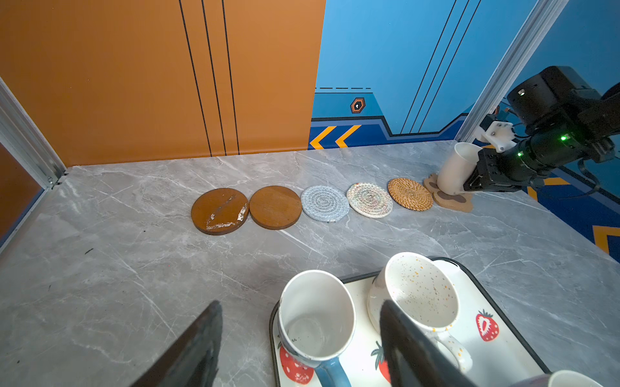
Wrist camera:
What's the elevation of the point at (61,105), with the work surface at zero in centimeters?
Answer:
about 12.0 cm
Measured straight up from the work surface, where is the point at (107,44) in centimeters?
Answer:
about 22.4 cm
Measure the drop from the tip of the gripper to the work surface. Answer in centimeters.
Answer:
about 24.5 cm
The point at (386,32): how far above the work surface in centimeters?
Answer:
about 27.3 cm
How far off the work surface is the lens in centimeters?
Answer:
about 34.5 cm
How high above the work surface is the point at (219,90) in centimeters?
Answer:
about 14.6 cm
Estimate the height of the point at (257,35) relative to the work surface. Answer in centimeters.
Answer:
about 25.2 cm
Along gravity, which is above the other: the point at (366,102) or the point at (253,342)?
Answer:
the point at (366,102)
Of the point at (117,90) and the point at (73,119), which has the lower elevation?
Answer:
the point at (73,119)
